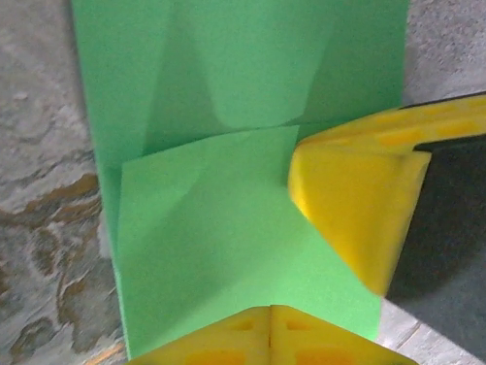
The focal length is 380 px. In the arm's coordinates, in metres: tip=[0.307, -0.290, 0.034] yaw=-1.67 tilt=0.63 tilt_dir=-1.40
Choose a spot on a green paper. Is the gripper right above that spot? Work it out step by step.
Green paper: pixel (216, 245)
Where the gripper would land: (228, 293)
Offset right in the picture ≈ -0.003 m
Offset up in the picture ≈ 0.016 m
Picture right, in the arm's axes = (cos(yaw), sin(yaw)) = (cos(-1.67), sin(-1.67)) = (-0.099, -0.995)
Picture up, in the arm's axes = (-sin(yaw), cos(yaw)) = (0.995, -0.099)
Move = offset right · picture right + offset up · picture up = -0.003 · (-0.099, -0.995) + 0.016 · (0.995, -0.099) = (0.016, 0.001) m
Goal = tip + move = (0.307, -0.290) + (0.016, 0.001) = (0.323, -0.289) m
Distance to move = √(0.016² + 0.001²) = 0.016 m
Lined up (within 0.02 m)? 0.016 < 0.02, so yes
